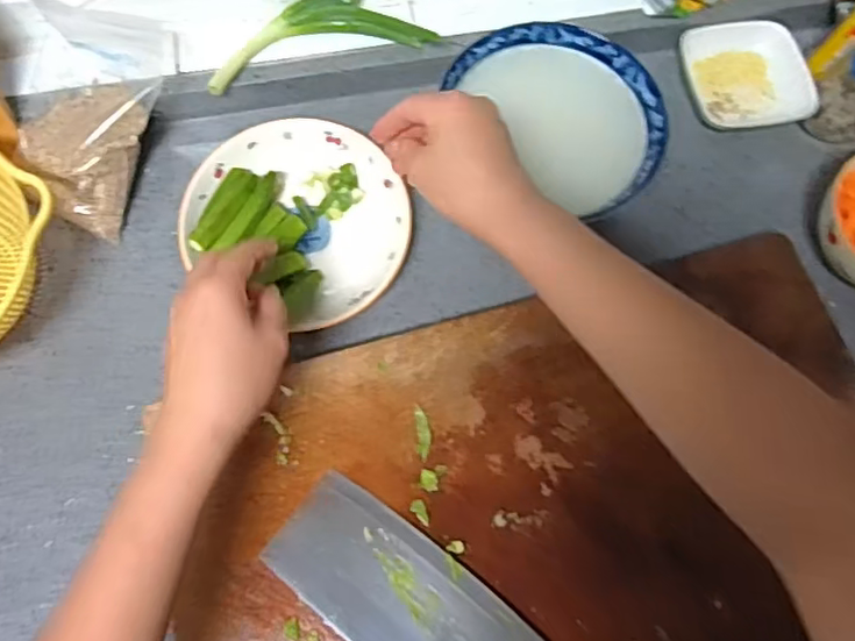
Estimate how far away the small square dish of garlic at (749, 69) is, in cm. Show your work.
Opposite edges: (682, 78), (813, 78)
Actual size ≈ 11.4 cm
Size in the image = 813 - 682 = 131 px
Focal length ≈ 710 px
Depth = focal length · actual size / size in the image = 710 · 11.4 / 131 = 61.8 cm
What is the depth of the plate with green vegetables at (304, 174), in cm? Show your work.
Opposite edges: (176, 226), (413, 226)
Actual size ≈ 18.5 cm
Size in the image = 413 - 176 = 237 px
Depth = focal length · actual size / size in the image = 710 · 18.5 / 237 = 55.4 cm
